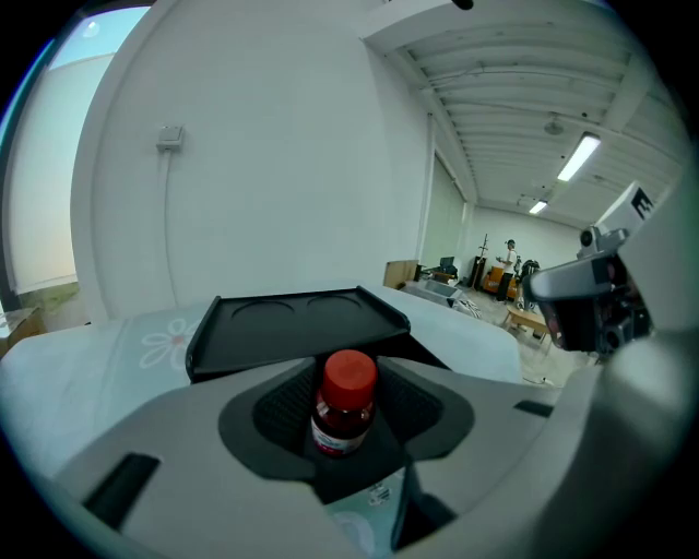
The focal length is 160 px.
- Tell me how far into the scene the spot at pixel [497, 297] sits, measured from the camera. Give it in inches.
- About 135.7 in.
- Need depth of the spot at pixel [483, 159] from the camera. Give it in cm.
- Roughly 203.9 cm.
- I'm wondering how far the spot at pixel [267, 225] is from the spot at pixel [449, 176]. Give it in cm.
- Best guess: 329.2 cm.
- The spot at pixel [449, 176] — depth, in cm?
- Approximately 245.1 cm.
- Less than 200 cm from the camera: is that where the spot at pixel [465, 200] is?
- No
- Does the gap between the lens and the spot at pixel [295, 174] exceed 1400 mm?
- No
